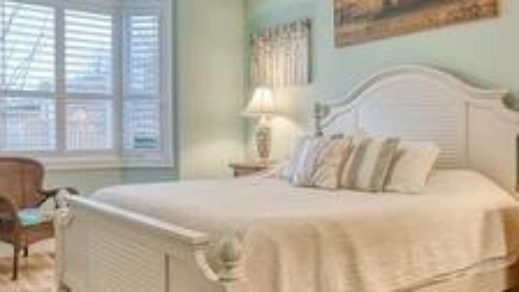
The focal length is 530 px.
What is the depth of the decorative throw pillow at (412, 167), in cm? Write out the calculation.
Edges: (423, 141), (400, 193)
True size ≈ 32.3 cm
Size in pixels = √((423 - 400)² + (193 - 141)²) = 57 px
Distance = focal length · true size / size in pixels = 530 · 32.3 / 57 = 300.3 cm
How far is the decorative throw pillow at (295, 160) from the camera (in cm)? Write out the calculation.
Edges: (305, 135), (291, 184)
True size ≈ 34.1 cm
Size in pixels = √((305 - 291)² + (184 - 135)²) = 51 px
Distance = focal length · true size / size in pixels = 530 · 34.1 / 51 = 354.4 cm
